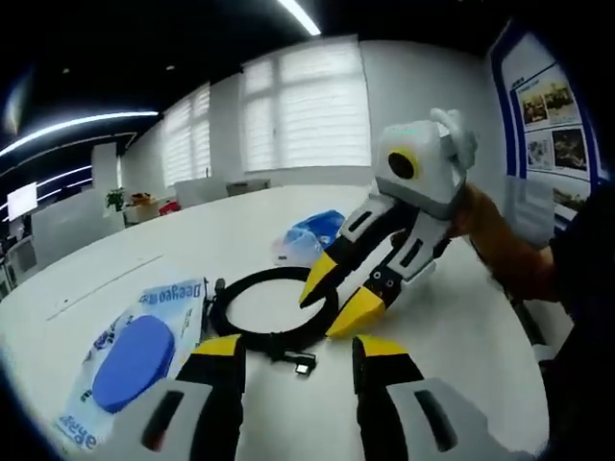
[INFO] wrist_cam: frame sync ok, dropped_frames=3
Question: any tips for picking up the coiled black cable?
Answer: grip the bundled coil, don't pull the connector

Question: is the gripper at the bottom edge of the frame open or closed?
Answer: open, jaws apart

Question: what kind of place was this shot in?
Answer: It looks like an indoor office or lab with blinds on the windows.

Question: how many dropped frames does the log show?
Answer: 3 frames

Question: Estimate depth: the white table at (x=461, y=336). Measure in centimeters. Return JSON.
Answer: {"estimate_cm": 12.5}

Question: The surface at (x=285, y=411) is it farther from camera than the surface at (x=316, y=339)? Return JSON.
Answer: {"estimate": false}

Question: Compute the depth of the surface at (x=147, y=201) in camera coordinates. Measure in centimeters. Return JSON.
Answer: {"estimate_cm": 234.1}

